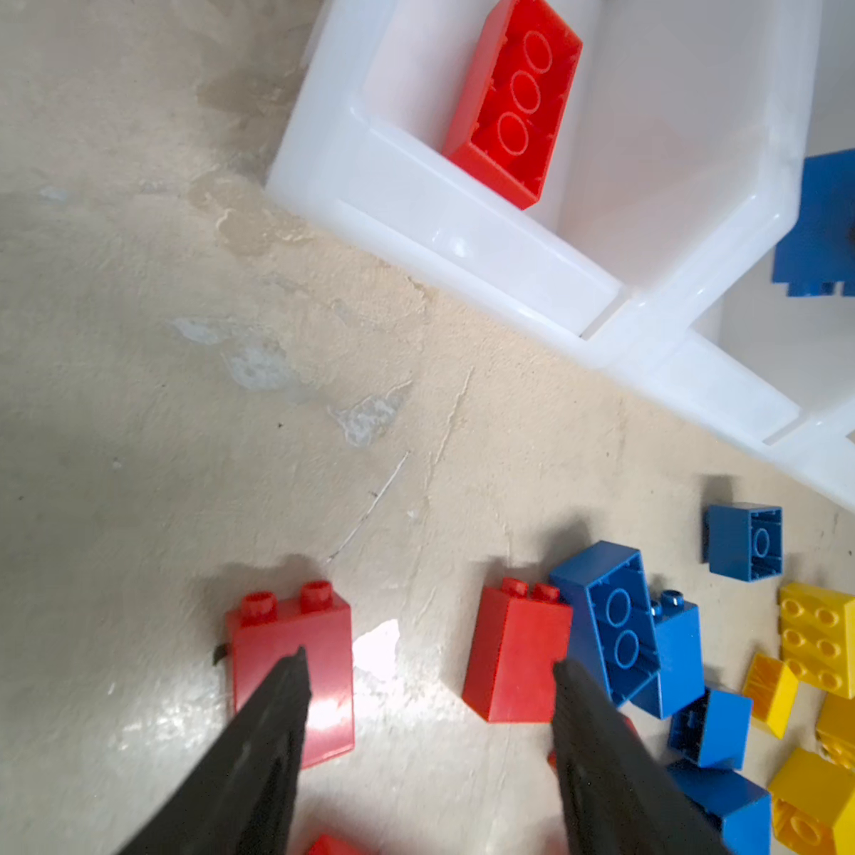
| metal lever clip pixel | no metal lever clip in view |
